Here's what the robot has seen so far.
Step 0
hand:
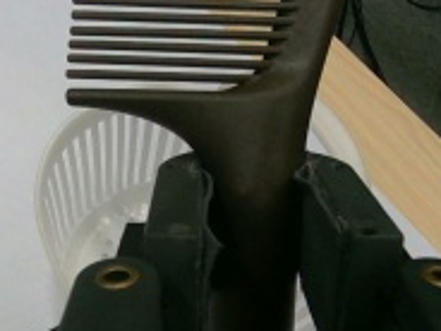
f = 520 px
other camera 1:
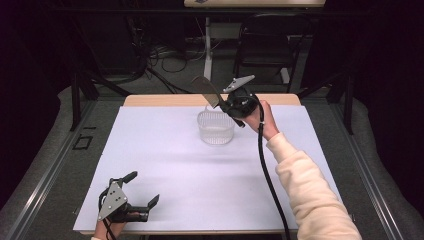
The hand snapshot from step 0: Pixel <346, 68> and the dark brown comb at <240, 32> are 362 mm apart.
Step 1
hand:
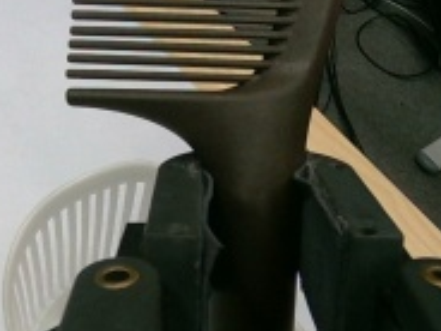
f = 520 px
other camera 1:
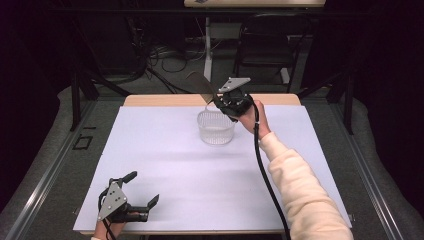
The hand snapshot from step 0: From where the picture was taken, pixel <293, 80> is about 77 mm away.
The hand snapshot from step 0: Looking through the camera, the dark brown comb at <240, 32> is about 77 mm away.
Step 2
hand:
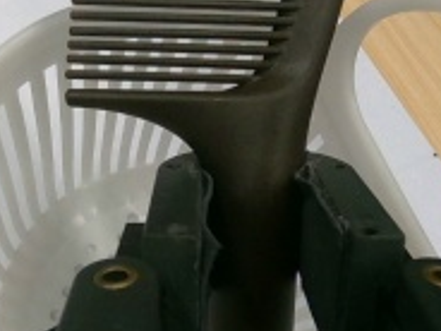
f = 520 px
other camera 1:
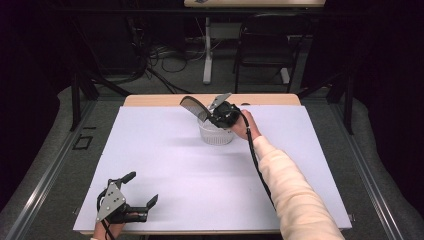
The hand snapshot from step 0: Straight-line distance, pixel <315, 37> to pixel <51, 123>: 263 mm.
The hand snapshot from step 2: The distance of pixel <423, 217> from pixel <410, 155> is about 30 mm.
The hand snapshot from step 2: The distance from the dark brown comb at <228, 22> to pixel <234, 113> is 13 mm.
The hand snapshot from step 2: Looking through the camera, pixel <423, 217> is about 230 mm away.
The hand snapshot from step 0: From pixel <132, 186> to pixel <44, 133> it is 68 mm.
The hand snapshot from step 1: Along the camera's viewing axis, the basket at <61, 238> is 220 mm out.
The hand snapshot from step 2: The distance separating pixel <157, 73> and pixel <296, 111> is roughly 22 mm.
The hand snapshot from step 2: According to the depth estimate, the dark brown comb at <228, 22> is 75 mm from the camera.
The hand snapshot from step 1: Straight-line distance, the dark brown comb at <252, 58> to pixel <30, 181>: 260 mm.
